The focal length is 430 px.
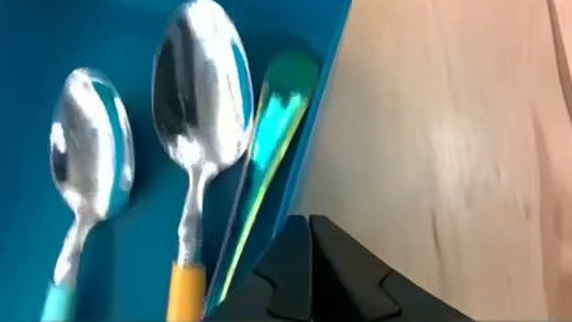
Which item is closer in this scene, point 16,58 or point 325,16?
point 325,16

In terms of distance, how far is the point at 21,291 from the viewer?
0.18 m

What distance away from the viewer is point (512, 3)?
160 millimetres

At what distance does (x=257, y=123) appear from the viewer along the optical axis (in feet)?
0.54

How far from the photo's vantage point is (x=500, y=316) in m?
0.15

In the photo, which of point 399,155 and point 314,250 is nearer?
point 314,250

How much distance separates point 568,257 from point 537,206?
0.02 metres

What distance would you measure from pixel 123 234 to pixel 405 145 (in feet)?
0.40

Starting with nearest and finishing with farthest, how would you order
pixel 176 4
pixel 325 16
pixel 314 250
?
pixel 314 250
pixel 325 16
pixel 176 4

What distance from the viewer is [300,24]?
164 millimetres

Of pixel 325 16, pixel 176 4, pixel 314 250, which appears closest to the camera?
pixel 314 250

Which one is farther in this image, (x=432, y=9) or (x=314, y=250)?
(x=432, y=9)

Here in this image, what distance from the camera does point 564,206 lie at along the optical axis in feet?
0.50

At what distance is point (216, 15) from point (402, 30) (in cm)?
7.1

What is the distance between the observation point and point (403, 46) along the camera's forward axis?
6.49 inches

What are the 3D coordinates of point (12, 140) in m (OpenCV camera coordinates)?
(-0.126, -0.009, 0.189)

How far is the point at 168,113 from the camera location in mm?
160

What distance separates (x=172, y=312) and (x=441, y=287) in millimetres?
101

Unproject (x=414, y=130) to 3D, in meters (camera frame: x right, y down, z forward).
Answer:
(0.048, -0.012, 0.162)

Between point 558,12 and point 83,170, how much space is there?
0.19 metres

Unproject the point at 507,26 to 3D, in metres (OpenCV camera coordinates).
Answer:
(0.082, -0.050, 0.159)

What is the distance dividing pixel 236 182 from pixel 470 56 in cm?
10.1

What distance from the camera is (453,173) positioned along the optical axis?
15.9 cm
